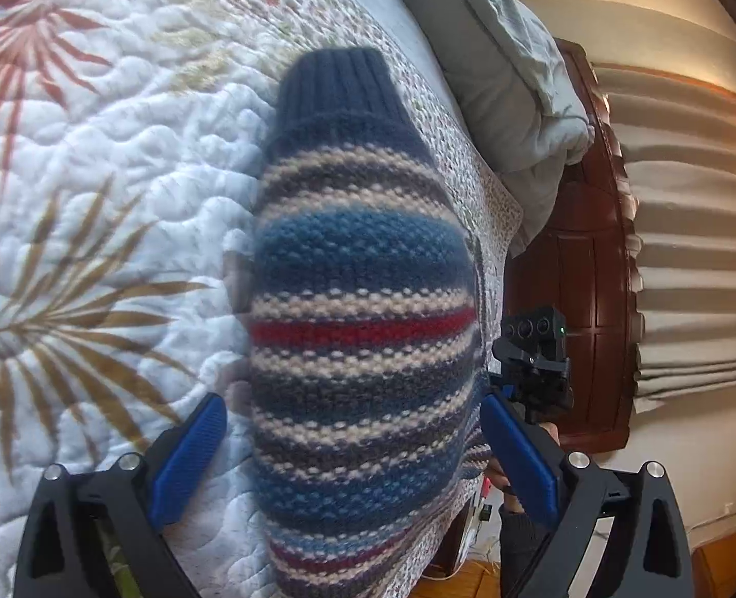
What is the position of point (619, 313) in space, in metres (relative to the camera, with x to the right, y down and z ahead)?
(0.930, 0.051, 0.891)

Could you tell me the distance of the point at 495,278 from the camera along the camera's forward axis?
28.48 inches

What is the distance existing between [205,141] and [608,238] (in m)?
1.26

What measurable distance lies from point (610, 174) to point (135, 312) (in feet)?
4.63

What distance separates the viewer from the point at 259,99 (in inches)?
4.77

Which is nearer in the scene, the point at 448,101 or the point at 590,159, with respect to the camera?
the point at 448,101

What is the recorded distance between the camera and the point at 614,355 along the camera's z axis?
88.7 centimetres

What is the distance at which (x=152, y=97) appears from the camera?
0.245 feet

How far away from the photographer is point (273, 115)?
12.9cm

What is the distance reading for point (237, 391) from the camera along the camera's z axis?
0.11 meters

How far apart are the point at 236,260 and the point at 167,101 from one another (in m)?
0.07

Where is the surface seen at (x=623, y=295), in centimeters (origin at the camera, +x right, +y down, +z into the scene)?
(95.6, -1.7, 88.9)

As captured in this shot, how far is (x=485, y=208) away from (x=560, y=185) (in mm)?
613

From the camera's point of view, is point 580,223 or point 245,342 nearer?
point 245,342

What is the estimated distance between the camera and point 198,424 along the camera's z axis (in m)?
0.08

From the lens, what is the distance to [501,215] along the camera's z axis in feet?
2.44

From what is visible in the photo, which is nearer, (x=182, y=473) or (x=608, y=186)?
(x=182, y=473)

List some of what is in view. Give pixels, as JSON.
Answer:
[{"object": "quilted bed", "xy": [70, 201]}, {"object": "striped knit sweater", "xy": [359, 324]}]
